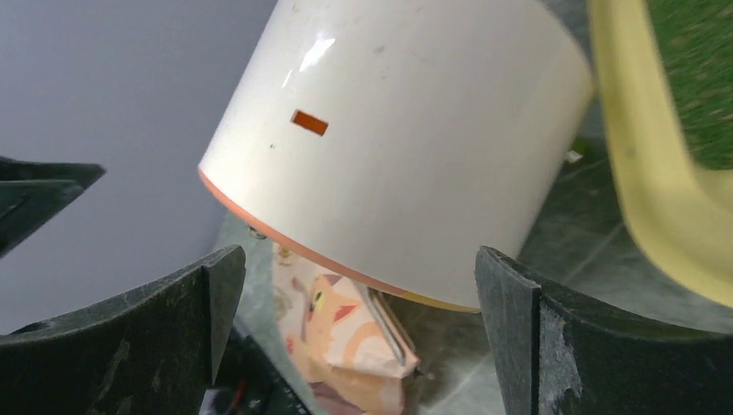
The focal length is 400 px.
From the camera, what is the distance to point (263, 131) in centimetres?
21.8

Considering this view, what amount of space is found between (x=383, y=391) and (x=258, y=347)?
12.74 inches

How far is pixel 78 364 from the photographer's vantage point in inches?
2.65

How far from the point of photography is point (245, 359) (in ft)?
1.992

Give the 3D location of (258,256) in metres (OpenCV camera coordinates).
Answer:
(-0.186, 0.084, 0.687)

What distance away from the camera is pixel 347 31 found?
202 millimetres

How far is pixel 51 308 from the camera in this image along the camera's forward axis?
706mm

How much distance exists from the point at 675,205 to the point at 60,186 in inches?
17.30

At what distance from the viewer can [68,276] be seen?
0.709 meters

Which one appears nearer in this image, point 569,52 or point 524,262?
point 569,52

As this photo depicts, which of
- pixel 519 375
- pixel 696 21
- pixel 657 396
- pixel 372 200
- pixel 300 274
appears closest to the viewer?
pixel 657 396

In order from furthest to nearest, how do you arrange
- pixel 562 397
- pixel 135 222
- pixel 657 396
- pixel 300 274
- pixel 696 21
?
pixel 135 222, pixel 300 274, pixel 696 21, pixel 562 397, pixel 657 396

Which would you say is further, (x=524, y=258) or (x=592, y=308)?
(x=524, y=258)

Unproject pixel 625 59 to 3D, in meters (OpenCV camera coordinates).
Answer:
(0.143, -0.082, 0.215)

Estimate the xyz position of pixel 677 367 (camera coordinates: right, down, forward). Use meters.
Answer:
(0.040, 0.020, 0.050)

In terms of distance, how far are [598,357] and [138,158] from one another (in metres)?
0.810

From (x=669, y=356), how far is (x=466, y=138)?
0.166 m

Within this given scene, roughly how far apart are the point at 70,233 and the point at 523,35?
784mm

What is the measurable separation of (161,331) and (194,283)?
0.063 ft

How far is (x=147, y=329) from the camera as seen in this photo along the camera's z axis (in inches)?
3.43

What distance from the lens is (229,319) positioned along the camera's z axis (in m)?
0.136

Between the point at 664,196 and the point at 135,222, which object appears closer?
the point at 664,196

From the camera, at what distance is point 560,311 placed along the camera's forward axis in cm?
8.1
